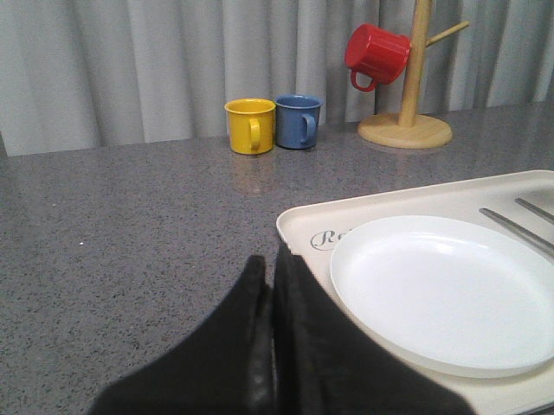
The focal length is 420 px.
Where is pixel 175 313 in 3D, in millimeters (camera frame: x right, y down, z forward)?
(-81, 98, 335)

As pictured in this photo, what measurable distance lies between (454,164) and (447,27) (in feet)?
1.026

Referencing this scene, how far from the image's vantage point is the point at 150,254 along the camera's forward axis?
407 mm

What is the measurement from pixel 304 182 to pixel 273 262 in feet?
0.554

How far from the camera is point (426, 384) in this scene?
0.203ft

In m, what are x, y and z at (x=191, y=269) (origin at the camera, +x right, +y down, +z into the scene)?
(-0.078, 0.074, 0.386)

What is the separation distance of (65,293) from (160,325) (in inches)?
3.83

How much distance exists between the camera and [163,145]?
2.227ft

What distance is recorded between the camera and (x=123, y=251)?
0.414 meters

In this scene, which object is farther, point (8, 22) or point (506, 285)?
point (8, 22)

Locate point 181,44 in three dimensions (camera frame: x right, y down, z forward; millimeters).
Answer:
(-146, -217, 645)

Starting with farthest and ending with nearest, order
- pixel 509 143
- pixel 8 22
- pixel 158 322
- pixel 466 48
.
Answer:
pixel 466 48 > pixel 509 143 > pixel 8 22 > pixel 158 322

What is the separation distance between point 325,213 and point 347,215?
24mm

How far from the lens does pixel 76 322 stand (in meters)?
0.328

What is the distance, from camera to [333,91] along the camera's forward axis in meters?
0.752

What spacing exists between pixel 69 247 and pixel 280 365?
38.7 centimetres

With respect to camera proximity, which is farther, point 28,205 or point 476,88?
point 476,88

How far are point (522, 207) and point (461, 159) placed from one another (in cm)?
14.8

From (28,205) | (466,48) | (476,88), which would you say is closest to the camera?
(28,205)

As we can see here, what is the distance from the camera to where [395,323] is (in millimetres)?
319

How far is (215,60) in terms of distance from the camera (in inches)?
26.61

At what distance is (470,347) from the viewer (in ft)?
0.979

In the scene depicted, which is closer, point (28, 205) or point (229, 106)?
point (28, 205)
